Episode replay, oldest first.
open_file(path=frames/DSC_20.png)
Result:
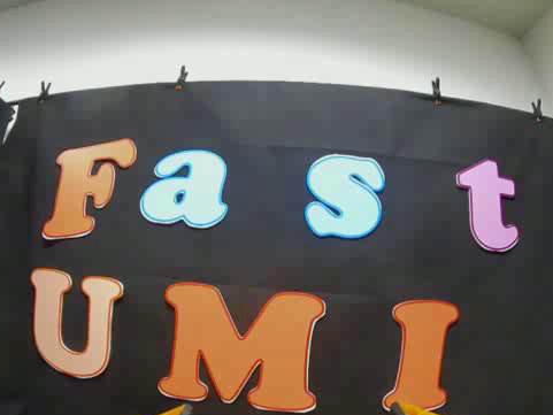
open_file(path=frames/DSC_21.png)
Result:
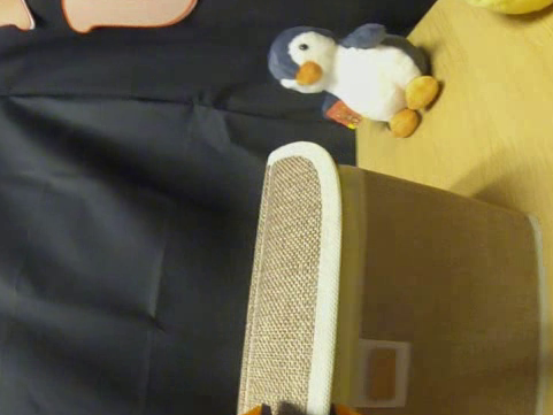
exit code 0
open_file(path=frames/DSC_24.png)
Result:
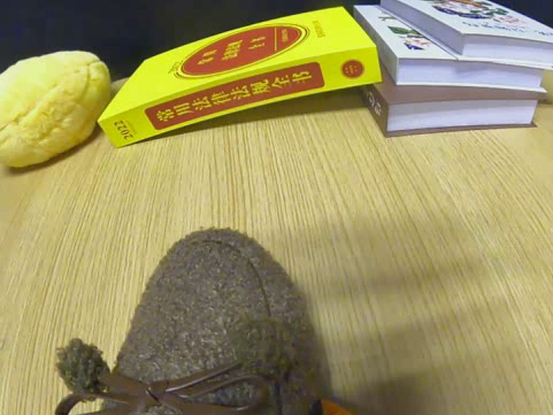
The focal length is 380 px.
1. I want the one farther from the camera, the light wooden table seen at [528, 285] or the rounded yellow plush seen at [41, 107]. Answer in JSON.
{"result": "rounded yellow plush"}
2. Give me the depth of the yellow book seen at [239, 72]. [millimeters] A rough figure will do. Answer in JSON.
{"result_mm": 307}
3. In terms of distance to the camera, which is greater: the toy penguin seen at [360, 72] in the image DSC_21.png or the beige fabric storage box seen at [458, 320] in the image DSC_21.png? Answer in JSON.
{"result": "toy penguin"}
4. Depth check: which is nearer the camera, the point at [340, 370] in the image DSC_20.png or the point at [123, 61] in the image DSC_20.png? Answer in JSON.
{"result": "point at [340, 370] in the image DSC_20.png"}
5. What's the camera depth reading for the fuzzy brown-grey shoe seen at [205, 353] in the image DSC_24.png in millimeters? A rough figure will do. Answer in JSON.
{"result_mm": 121}
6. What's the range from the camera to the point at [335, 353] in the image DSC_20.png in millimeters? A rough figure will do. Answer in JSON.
{"result_mm": 758}
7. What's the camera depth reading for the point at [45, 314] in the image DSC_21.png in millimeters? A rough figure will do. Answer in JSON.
{"result_mm": 794}
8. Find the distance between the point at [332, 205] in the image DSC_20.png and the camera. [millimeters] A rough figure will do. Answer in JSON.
{"result_mm": 900}
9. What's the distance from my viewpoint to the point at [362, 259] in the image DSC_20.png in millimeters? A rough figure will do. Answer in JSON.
{"result_mm": 840}
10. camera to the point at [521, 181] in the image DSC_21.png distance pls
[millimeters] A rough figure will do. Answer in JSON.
{"result_mm": 287}
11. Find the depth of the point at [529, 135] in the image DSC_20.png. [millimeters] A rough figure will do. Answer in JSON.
{"result_mm": 942}
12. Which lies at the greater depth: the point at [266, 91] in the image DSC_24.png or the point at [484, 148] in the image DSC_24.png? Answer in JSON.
{"result": "point at [266, 91] in the image DSC_24.png"}
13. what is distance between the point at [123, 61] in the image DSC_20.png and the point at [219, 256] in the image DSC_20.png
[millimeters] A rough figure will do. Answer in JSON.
{"result_mm": 1285}
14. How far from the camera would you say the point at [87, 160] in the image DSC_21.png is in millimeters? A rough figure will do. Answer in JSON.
{"result_mm": 959}
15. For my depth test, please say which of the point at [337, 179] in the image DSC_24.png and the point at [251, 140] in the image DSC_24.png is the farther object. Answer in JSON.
{"result": "point at [251, 140] in the image DSC_24.png"}
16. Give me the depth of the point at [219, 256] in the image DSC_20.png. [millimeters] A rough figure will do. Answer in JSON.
{"result_mm": 878}
